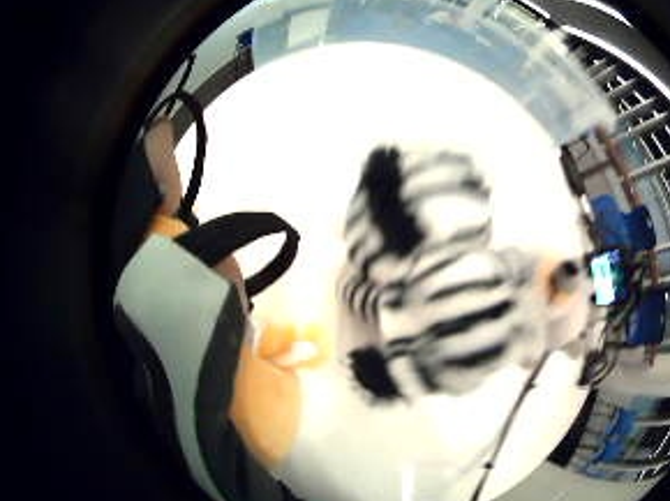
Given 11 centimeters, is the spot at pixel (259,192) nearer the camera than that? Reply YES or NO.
NO.
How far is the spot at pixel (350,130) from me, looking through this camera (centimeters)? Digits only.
19.4
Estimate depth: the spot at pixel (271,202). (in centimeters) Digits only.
17.0
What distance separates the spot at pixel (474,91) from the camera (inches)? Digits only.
9.8
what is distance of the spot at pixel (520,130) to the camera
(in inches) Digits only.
8.7
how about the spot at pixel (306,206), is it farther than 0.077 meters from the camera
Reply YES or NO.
YES.
